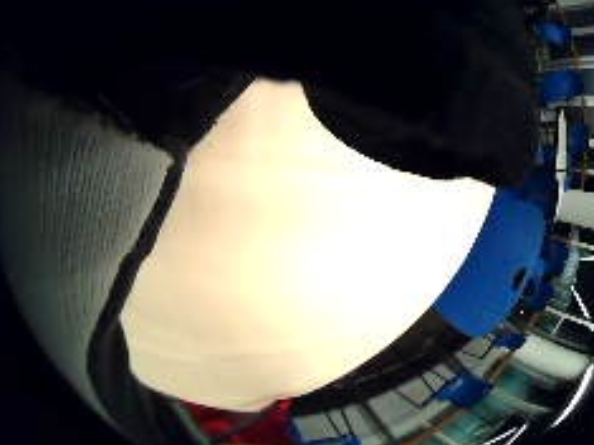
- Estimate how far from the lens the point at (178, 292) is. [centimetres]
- 14.5 cm, roughly.
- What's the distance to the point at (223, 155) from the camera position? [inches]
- About 4.4 in from the camera.
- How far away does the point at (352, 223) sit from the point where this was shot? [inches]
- I'd say 6.2 in.
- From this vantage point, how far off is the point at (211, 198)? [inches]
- Roughly 4.8 in from the viewpoint.
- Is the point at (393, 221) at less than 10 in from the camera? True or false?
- True
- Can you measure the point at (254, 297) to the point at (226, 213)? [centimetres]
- The distance is about 7.8 cm.
